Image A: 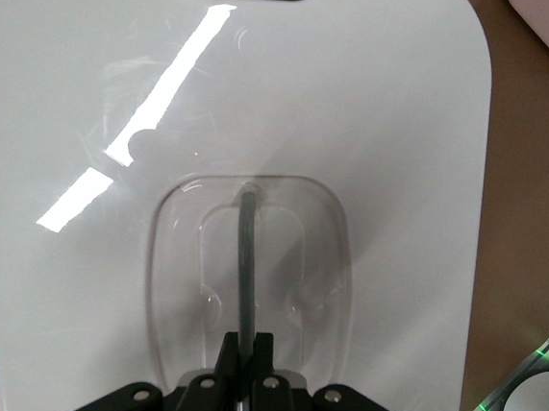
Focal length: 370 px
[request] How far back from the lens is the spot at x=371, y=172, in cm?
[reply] It's about 20.9 cm away.
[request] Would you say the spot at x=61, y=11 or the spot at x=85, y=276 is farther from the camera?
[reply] The spot at x=85, y=276, I'd say.
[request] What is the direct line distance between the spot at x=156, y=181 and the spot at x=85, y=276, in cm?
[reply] Close to 6.3 cm.
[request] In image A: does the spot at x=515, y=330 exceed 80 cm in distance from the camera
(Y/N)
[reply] N.
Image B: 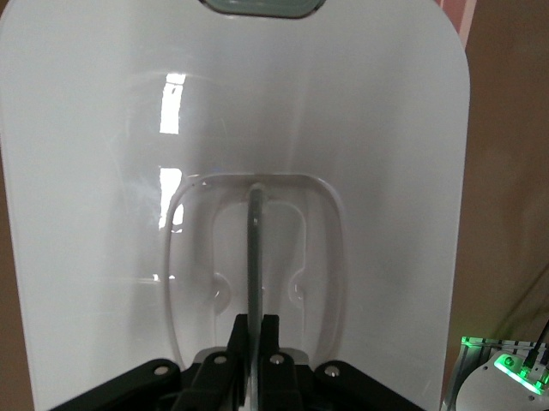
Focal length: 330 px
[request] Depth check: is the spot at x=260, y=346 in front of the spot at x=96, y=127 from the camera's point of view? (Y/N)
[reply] Y.
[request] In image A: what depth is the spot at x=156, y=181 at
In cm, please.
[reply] Somewhere near 20.0 cm.
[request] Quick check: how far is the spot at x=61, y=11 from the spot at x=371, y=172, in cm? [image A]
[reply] About 17.1 cm.
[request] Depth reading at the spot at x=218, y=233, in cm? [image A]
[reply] It's roughly 20.7 cm from the lens.
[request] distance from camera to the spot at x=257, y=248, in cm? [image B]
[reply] The spot at x=257, y=248 sits about 17.1 cm away.
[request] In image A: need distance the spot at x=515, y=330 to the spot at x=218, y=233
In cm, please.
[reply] Roughly 48.1 cm.
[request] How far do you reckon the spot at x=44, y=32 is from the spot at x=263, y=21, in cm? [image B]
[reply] approx 11.8 cm
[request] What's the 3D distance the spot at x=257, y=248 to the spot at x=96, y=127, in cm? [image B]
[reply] Just about 12.1 cm.
